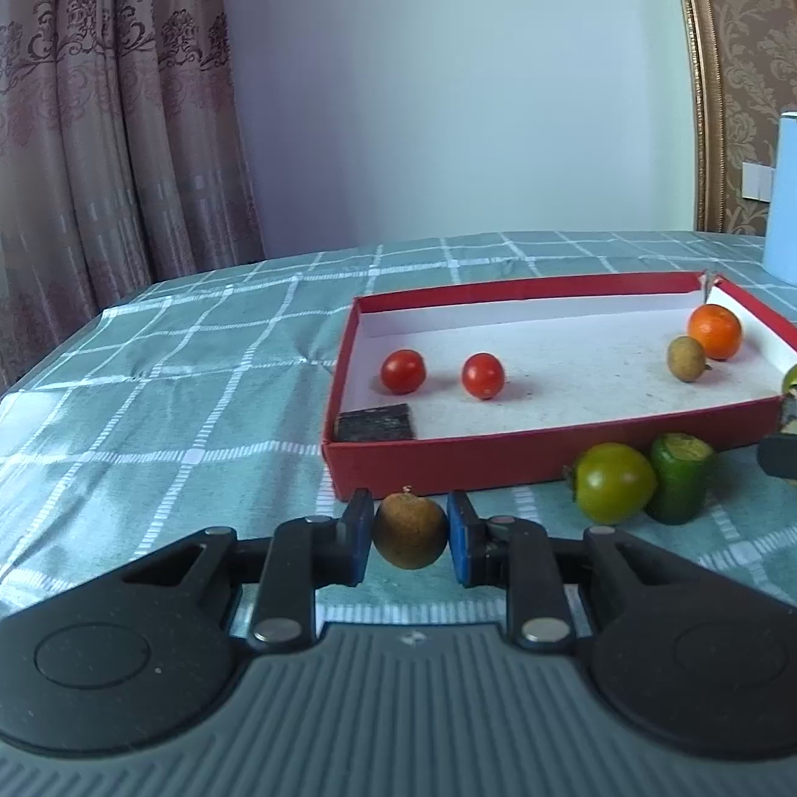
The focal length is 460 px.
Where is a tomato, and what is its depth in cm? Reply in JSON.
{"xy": [481, 374], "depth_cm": 25.9}
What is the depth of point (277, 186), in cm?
122.0
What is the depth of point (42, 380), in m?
0.377
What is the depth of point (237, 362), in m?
0.351
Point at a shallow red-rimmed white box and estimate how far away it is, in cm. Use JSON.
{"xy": [580, 347], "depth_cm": 31.5}
